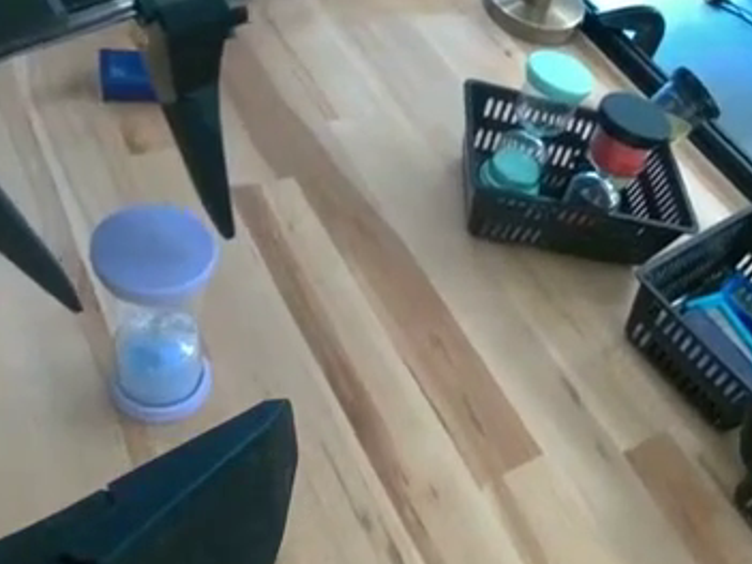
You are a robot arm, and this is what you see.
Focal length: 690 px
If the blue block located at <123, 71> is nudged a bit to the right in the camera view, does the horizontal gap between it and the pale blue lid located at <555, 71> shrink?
Yes
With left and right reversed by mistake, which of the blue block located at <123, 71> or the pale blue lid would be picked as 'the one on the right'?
The blue block
